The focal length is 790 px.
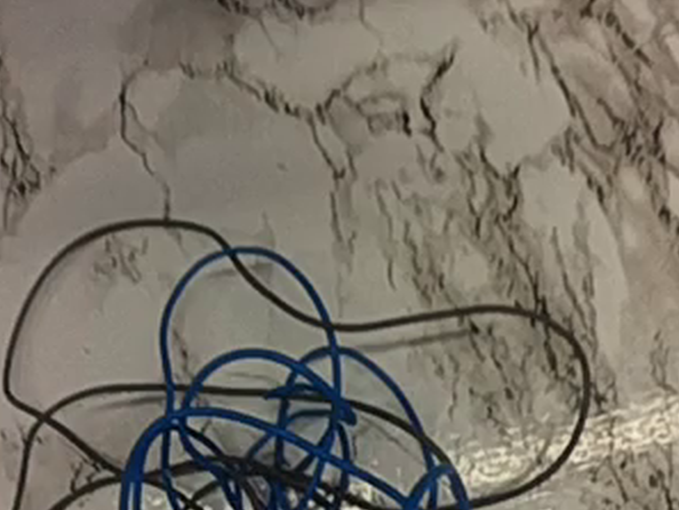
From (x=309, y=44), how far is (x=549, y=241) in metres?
0.091

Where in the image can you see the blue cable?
[254, 479]

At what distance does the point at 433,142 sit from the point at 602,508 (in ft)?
0.357

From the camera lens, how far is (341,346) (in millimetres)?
203

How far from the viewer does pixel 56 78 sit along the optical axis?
23.5 cm

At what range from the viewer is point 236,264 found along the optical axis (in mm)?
212

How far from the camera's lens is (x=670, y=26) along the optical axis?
22.3 cm

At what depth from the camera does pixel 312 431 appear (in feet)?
0.648

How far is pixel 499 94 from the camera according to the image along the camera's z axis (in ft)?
0.723

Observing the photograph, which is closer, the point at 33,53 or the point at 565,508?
the point at 565,508

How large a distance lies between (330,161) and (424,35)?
0.049 m

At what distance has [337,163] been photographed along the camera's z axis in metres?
0.218

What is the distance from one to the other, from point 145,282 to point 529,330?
0.342 feet

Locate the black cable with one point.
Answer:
(10,364)

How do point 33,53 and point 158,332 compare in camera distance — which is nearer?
point 158,332

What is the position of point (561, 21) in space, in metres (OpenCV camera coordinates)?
(0.067, -0.071, 0.226)

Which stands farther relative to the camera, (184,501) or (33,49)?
(33,49)

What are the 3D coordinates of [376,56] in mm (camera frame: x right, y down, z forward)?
(11, -58, 227)

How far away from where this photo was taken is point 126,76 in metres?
0.232
